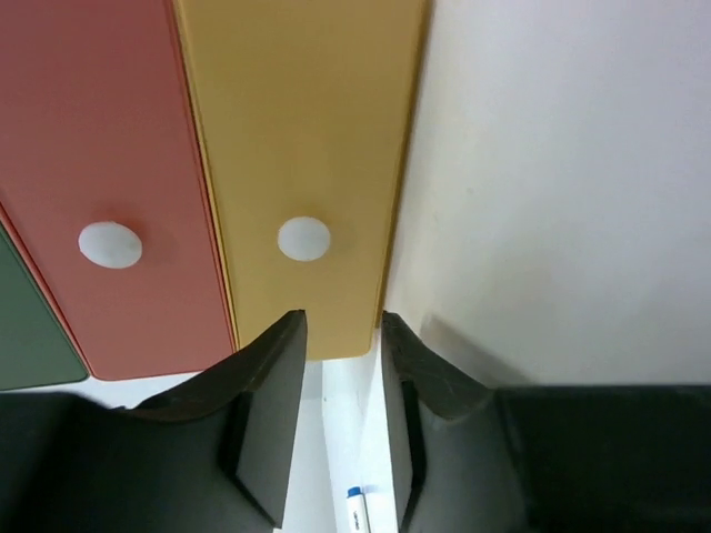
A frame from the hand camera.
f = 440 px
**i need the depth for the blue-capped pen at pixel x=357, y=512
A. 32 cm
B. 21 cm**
A

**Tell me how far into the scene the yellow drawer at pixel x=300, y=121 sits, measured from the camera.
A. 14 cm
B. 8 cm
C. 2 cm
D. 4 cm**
A

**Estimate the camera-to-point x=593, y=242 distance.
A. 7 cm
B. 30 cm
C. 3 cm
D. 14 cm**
A

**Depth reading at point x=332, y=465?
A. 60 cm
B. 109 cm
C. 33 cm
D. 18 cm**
A

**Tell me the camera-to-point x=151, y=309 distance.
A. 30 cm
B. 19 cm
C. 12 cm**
B

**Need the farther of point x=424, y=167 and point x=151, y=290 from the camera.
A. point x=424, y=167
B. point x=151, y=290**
B

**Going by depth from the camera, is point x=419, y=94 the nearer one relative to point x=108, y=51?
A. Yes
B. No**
B

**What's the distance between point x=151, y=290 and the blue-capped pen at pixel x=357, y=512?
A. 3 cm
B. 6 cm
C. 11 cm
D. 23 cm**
D

